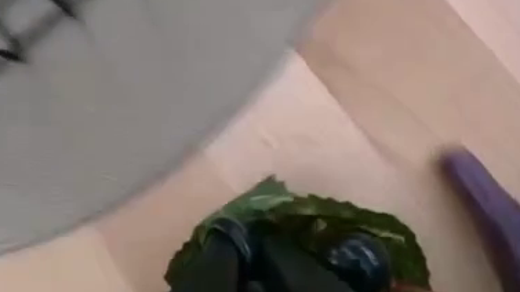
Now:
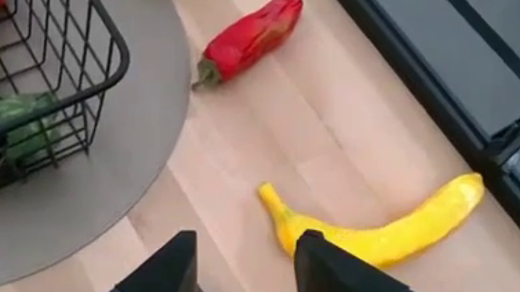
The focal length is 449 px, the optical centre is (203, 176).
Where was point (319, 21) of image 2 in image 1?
out of view
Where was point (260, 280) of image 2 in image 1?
out of view
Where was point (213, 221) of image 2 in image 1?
[509, 29]
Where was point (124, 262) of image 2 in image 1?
[308, 154]
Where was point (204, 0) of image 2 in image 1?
out of view
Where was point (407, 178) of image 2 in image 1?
out of view
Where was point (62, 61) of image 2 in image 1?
out of view
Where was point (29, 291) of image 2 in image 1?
[123, 235]
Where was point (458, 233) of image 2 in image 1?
out of view
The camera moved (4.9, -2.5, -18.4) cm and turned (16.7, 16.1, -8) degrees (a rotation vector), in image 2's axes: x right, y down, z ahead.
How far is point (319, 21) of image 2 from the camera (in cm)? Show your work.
In image 1: out of view, so can't triangulate
Depth ≈ 44.5 cm
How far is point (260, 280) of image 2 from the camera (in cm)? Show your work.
In image 1: out of view, so can't triangulate
Depth ≈ 34.2 cm
